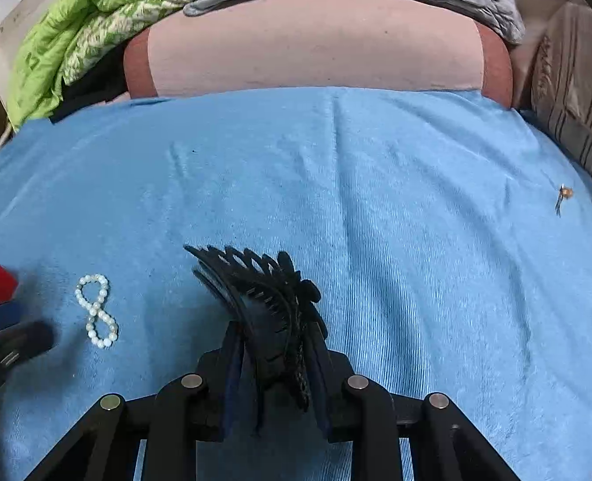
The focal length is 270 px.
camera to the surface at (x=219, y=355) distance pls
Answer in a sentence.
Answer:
Along the camera's viewing axis, the surface at (x=219, y=355) is 9 cm out.
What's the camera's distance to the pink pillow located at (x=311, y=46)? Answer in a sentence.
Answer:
The z-distance from the camera to the pink pillow located at (x=311, y=46) is 37 cm.
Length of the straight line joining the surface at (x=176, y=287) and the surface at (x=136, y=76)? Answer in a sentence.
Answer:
The Euclidean distance from the surface at (x=176, y=287) to the surface at (x=136, y=76) measures 50 cm.
